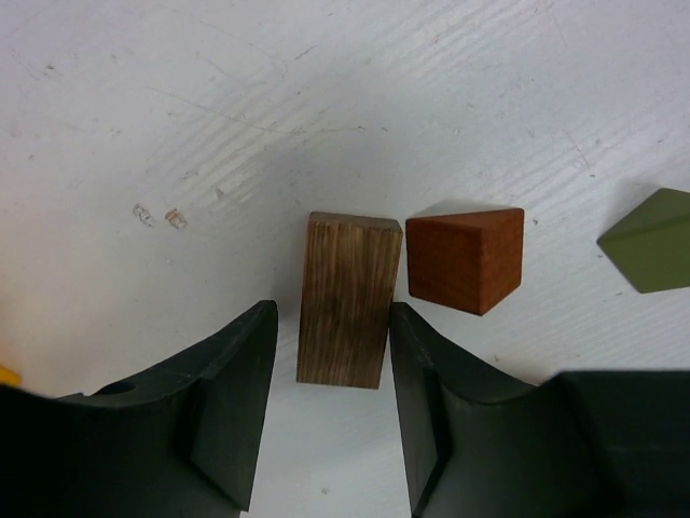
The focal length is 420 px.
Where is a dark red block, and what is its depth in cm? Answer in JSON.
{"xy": [466, 259], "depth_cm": 12.8}
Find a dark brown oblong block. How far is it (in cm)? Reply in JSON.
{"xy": [347, 298], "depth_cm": 13.2}
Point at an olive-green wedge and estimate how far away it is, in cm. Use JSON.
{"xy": [651, 239], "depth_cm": 13.2}
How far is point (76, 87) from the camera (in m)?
0.12
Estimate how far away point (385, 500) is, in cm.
18.3
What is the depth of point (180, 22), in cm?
11.9
